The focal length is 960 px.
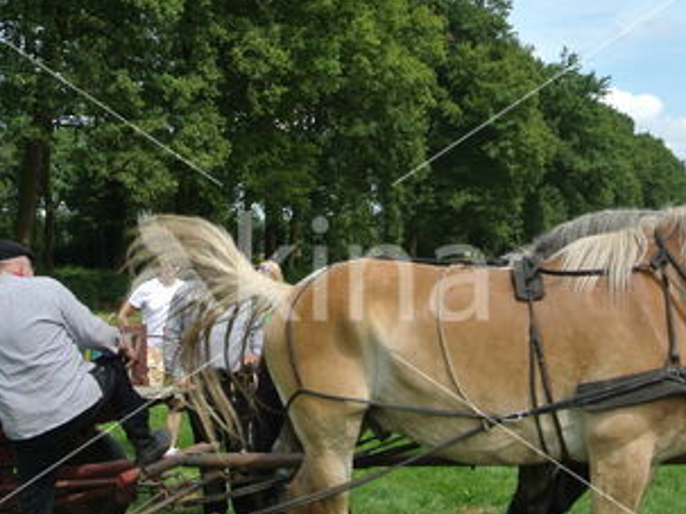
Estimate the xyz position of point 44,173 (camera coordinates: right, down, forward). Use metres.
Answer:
(-8.97, -2.51, 28.65)

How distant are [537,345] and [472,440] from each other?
587 mm

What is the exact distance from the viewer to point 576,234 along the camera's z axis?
17.1ft

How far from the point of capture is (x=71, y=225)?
46940mm

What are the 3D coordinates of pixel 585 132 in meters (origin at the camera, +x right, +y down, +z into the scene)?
(12.84, -6.61, 51.85)

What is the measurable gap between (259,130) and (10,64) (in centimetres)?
784

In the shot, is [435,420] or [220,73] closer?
[435,420]

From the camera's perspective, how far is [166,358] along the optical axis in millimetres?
6142

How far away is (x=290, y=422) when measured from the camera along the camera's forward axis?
17.8ft

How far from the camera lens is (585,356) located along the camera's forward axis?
14.7 feet

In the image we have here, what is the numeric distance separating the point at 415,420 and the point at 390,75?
88.6 ft

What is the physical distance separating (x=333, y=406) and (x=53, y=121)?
72.3 feet

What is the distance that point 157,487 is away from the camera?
5870 mm

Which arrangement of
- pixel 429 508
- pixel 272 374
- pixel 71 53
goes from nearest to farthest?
pixel 272 374
pixel 429 508
pixel 71 53

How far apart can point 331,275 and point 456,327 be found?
725mm

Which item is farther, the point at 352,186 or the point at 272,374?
the point at 352,186

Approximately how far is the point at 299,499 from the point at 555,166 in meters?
47.7

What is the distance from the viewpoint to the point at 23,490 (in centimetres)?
520

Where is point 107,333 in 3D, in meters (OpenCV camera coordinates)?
(-1.30, 0.43, 5.29)

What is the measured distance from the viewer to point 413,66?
3257 cm

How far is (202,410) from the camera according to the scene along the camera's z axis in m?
5.90

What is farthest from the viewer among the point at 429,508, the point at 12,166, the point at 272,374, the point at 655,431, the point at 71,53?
the point at 12,166

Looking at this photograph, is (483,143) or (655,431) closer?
(655,431)
